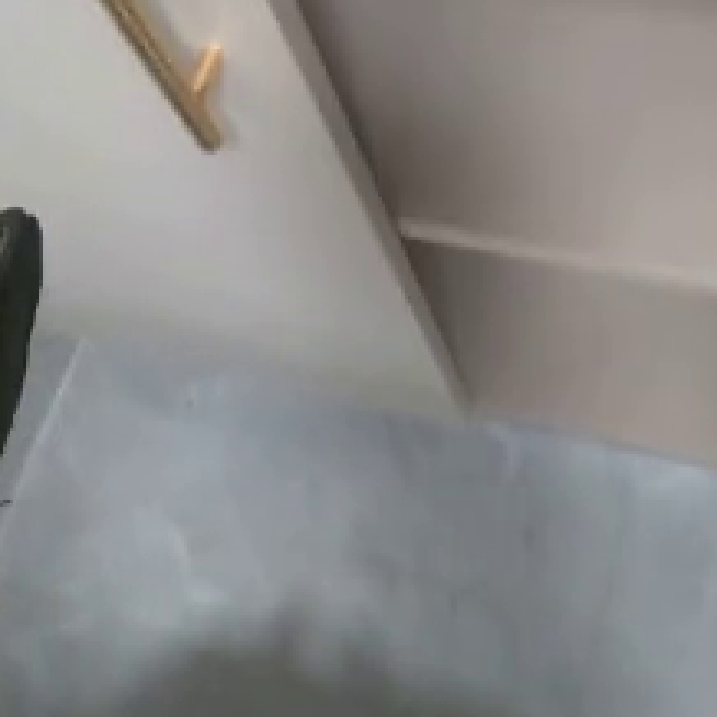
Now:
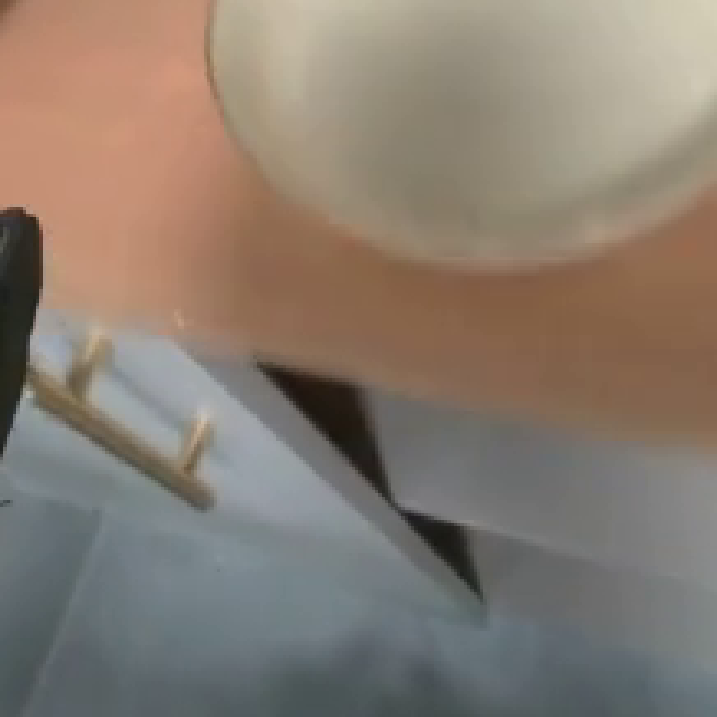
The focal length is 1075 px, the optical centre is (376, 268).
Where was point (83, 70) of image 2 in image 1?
out of view
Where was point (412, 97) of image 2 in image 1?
out of view
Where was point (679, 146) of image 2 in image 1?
out of view
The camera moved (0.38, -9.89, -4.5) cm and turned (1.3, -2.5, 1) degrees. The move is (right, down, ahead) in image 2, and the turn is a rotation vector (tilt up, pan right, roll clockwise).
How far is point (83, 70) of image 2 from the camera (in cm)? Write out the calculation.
Match in image 1: out of view, so can't triangulate
Depth by eye: about 30.4 cm
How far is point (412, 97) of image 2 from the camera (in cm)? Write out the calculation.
Match in image 1: out of view, so can't triangulate
Depth by eye: about 26.5 cm
